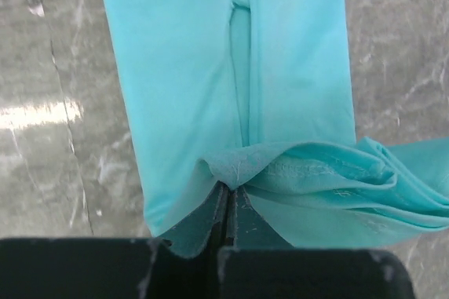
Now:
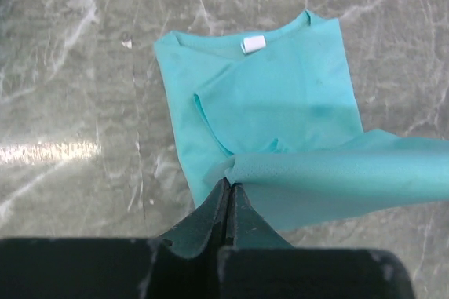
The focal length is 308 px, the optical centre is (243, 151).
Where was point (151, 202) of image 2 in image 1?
[99, 213]
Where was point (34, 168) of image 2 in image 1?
out of view
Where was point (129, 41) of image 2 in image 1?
[39, 7]
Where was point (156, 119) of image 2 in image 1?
[92, 111]
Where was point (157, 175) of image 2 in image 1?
[102, 180]
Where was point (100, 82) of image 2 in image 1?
[6, 67]
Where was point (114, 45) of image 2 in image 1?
[17, 13]
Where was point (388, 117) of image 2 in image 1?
[385, 79]
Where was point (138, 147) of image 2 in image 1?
[73, 149]
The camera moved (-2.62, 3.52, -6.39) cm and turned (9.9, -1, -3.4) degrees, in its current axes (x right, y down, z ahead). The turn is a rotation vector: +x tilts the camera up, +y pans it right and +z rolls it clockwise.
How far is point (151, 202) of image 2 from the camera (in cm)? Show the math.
Same point in image 1: (99, 213)
Lens distortion: small
Corrected for the turn = (99, 213) rotated by (-9.9, 1, 3.4) degrees = (93, 261)
Shift in y = 261 - 202 = 59 px
Pixels from centre = 261 - 151 = 110 px
Depth = (focal length * move down - pixels from centre * move ahead) / shift = (308 * 3.52 - 110 * (-6.39)) / 59 = (1084.16 - (-702.9)) / 59 = 1787.06 / 59 = 30.3 cm
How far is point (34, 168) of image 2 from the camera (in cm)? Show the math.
Same point in image 1: out of view, so can't triangulate
Depth ≈ 26.8 cm
